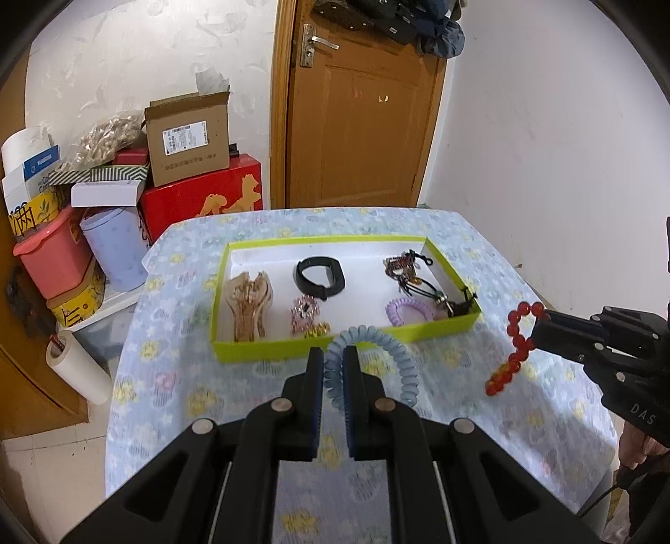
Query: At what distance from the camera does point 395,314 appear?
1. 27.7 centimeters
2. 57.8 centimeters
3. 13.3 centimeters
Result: 1. 27.7 centimeters
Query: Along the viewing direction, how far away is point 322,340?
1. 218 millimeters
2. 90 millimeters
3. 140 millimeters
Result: 1. 218 millimeters
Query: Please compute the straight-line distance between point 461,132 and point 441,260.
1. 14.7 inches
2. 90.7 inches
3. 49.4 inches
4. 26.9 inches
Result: 3. 49.4 inches
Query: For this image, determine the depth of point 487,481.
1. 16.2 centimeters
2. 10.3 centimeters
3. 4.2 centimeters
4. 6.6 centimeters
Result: 3. 4.2 centimeters
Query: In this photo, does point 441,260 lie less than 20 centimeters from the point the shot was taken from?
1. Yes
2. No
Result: 2. No
